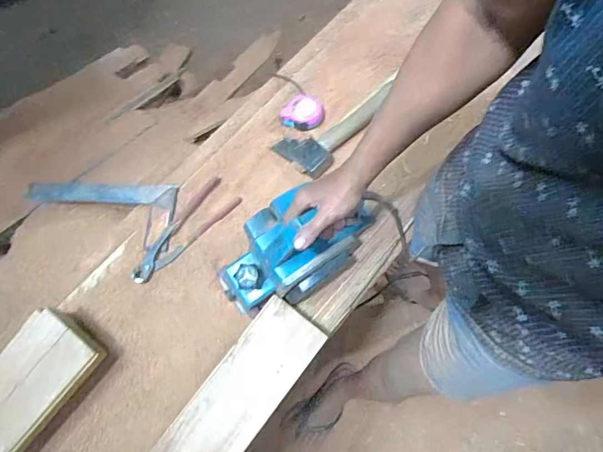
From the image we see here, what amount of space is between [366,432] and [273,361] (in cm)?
75.9

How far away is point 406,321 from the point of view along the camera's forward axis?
131.7cm

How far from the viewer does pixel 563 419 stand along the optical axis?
124.3 cm

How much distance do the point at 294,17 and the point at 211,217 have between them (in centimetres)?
190.9

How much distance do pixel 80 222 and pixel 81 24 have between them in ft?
5.635

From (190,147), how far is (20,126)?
356 mm

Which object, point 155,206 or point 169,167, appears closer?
point 155,206

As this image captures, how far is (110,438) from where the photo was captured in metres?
0.629

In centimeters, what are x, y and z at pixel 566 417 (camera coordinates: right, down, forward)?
(81.5, 58.9, 124.3)

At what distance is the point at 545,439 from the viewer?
1232 mm

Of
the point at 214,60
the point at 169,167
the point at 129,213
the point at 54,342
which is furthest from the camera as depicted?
the point at 214,60

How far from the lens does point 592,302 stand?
27.5 centimetres

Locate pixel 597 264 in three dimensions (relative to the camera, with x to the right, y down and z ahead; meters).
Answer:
(0.191, 0.025, 0.260)

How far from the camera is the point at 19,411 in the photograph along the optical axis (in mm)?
579

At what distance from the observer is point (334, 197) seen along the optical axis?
1.754 feet

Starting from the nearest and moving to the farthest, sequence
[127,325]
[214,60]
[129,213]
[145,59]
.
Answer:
1. [127,325]
2. [129,213]
3. [145,59]
4. [214,60]

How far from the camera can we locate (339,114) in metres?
0.787

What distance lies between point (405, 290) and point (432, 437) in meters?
0.448

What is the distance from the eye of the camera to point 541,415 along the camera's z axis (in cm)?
125.1

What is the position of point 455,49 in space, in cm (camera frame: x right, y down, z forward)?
(15.0, -17.3, 39.5)

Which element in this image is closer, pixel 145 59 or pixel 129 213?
pixel 129 213

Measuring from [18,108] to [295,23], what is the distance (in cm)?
175.2

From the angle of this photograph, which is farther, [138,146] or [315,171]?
[138,146]
